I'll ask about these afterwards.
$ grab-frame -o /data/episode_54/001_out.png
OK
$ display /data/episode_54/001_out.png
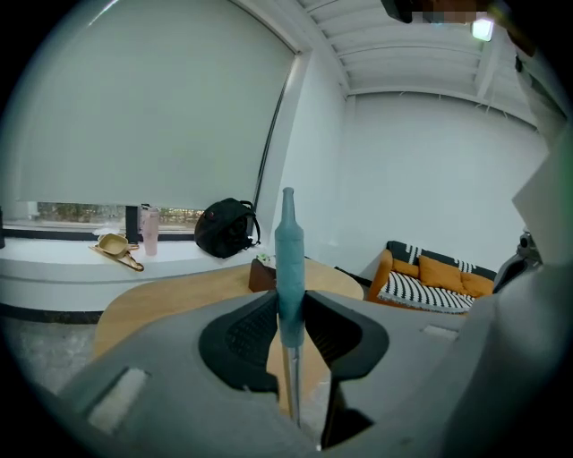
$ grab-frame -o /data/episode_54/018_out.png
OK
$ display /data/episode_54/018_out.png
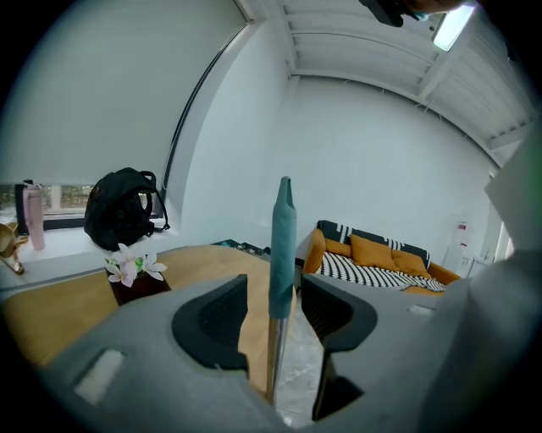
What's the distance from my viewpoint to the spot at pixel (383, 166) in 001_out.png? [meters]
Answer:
1.38 m from the camera.
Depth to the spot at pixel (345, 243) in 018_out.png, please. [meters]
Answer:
Roughly 1.25 m from the viewpoint.
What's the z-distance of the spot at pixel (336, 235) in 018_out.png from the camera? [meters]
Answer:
The spot at pixel (336, 235) in 018_out.png sits about 1.31 m away.
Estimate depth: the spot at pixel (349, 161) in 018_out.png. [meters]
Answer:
Depth: 1.31 m.
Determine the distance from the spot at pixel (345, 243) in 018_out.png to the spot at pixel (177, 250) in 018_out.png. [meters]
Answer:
Estimated: 1.43 m.
